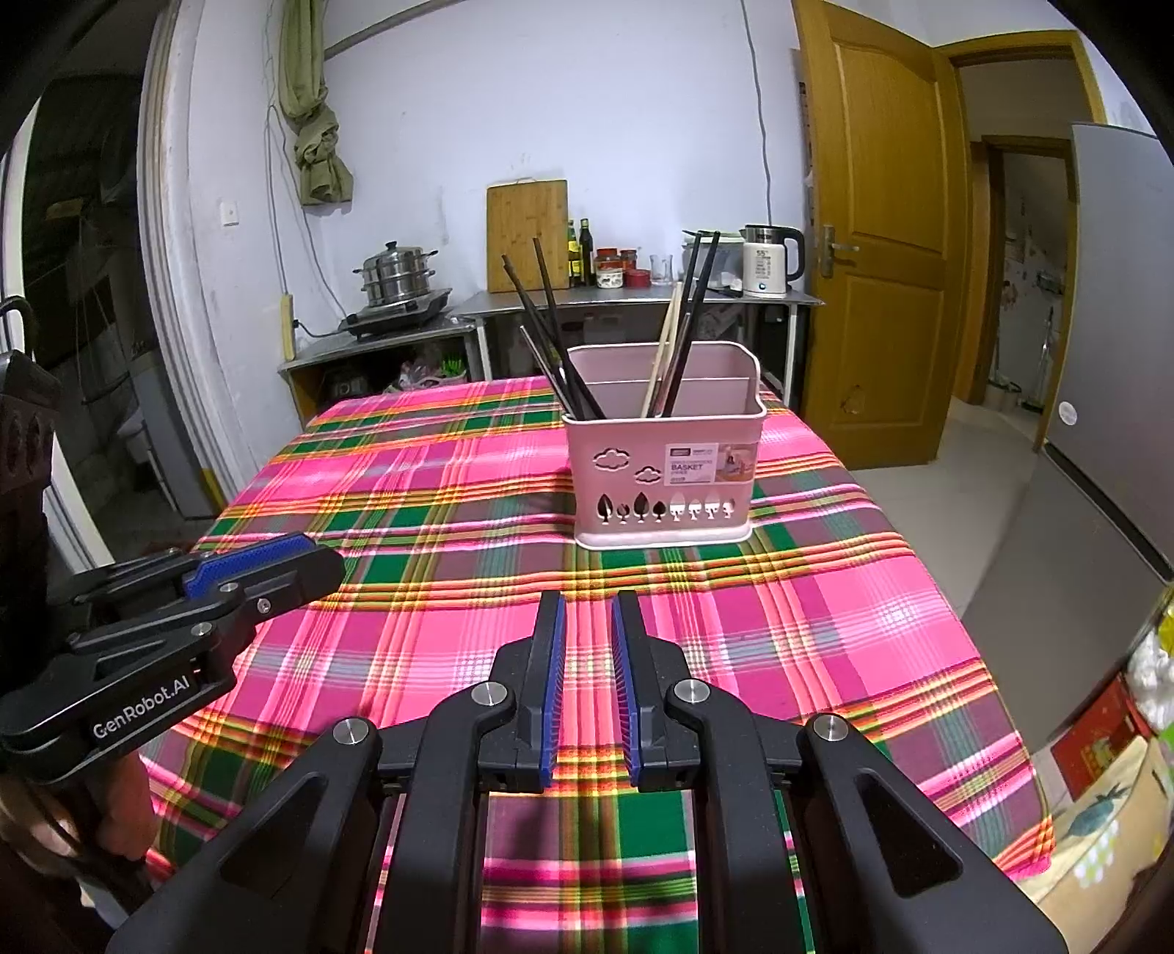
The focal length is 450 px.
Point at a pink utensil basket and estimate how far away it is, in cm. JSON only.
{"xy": [654, 481], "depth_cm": 33.3}
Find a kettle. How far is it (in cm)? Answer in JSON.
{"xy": [764, 249], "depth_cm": 116.2}
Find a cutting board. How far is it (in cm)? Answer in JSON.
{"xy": [523, 210], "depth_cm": 145.1}
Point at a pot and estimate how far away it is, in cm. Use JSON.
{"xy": [397, 276], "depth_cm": 131.7}
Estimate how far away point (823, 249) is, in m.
1.21
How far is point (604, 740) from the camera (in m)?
0.23
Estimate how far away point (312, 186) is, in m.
1.23
